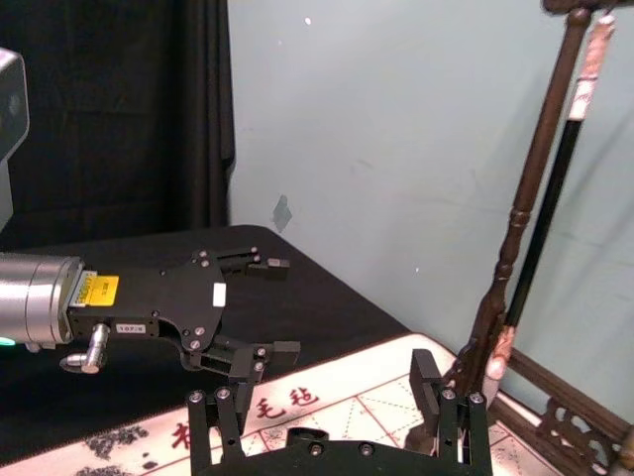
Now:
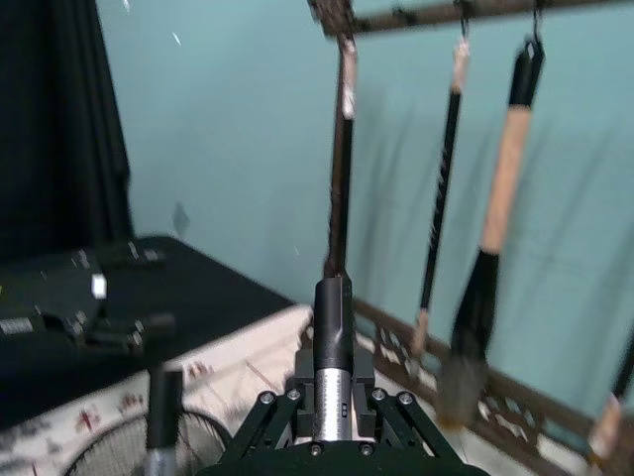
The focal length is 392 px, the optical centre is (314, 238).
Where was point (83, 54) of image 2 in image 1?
[207, 36]
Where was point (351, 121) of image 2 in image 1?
[580, 123]
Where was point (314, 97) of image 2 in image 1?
[473, 92]
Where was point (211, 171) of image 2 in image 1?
[325, 166]
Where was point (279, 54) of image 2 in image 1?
[433, 38]
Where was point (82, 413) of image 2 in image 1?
[179, 427]
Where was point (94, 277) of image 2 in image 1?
[216, 285]
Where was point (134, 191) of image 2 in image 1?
[236, 178]
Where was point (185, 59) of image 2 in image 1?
[313, 43]
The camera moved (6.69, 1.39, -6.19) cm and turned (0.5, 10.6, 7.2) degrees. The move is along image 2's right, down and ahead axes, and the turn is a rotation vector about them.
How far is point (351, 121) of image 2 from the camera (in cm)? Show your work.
Match in image 1: (580, 123)
Lens distortion: small
Corrected for the turn = (580, 123) rotated by (-0.5, -10.6, -7.2) degrees = (471, 112)
Disparity in x = 471 − 351 = 120 px
Pixels from centre = 471 − 314 = 157 px
Depth = (focal length × move right − pixels from centre × move ahead) ÷ disparity = (392 × 6.69 − 157 × (-6.19)) ÷ 120 = (2622.48 − (-971.83)) ÷ 120 = 3594.31 ÷ 120 = 30.0 cm
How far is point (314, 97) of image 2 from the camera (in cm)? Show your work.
Match in image 1: (473, 92)
Lens distortion: small
Corrected for the turn = (473, 92) rotated by (-0.5, -10.6, -7.2) degrees = (376, 90)
Disparity in x = 376 − 314 = 62 px
Pixels from centre = 376 − 314 = 62 px
Depth = (focal length × move right − pixels from centre × move ahead) ÷ disparity = (392 × 6.69 − 62 × (-6.19)) ÷ 62 = (2622.48 − (-383.78)) ÷ 62 = 3006.26 ÷ 62 = 48.5 cm
